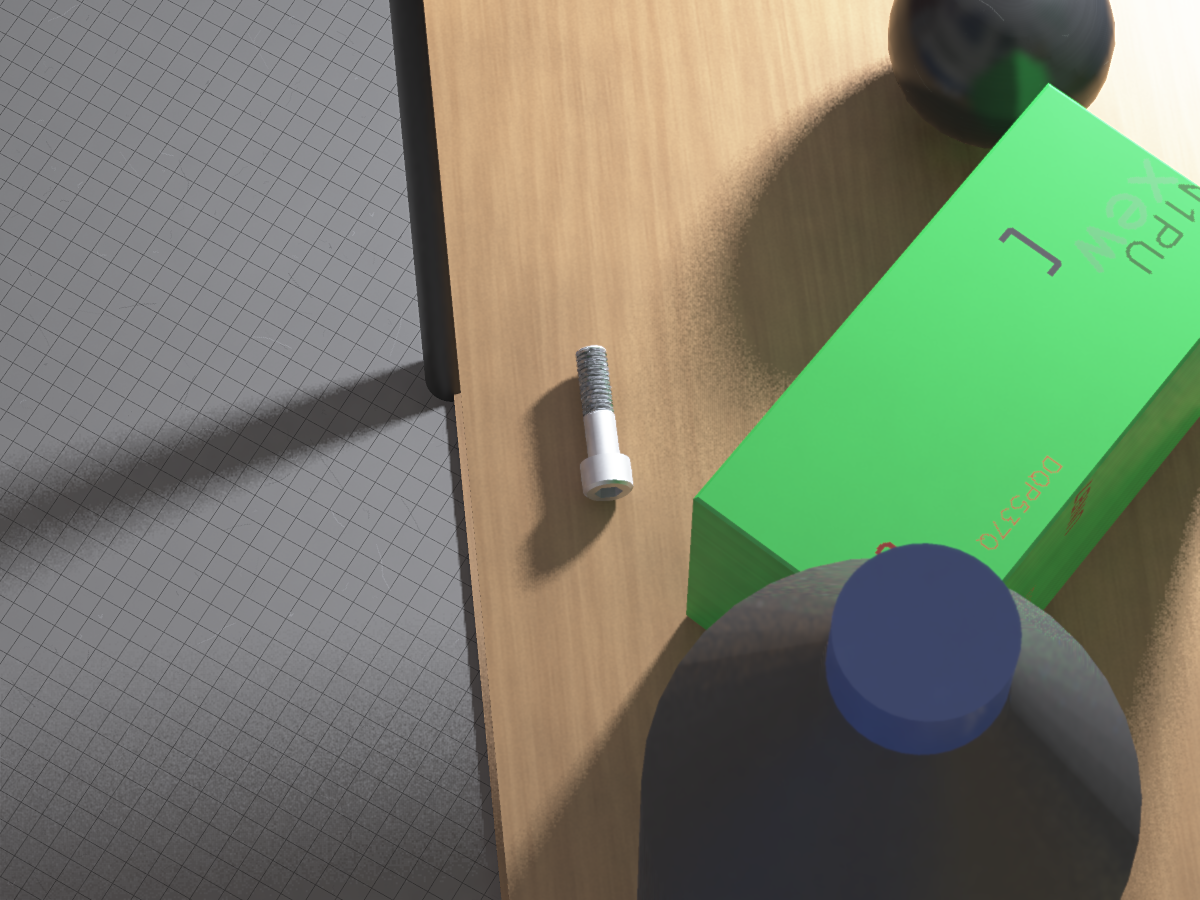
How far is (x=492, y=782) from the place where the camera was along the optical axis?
4.099 ft

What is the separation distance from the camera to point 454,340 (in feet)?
4.15

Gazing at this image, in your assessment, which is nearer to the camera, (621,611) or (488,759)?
(621,611)

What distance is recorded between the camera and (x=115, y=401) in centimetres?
130.9

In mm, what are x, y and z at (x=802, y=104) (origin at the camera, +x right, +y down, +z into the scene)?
(52, -89, 1004)

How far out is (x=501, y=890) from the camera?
123.5 centimetres

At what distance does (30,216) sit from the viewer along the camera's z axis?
133.6cm

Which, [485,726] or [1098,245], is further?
[485,726]

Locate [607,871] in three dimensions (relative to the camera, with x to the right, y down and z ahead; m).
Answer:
(0.002, 0.100, 0.922)

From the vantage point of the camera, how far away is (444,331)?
4.127ft

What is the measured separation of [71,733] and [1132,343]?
19.05 inches

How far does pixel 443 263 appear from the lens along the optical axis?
1212 millimetres

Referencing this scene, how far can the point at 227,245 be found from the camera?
1332mm

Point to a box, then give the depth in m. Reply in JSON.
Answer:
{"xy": [983, 378], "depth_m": 0.891}

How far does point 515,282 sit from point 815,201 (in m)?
0.08

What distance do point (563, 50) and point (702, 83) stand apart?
0.04 metres

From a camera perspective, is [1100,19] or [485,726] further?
[485,726]

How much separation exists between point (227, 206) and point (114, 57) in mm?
71
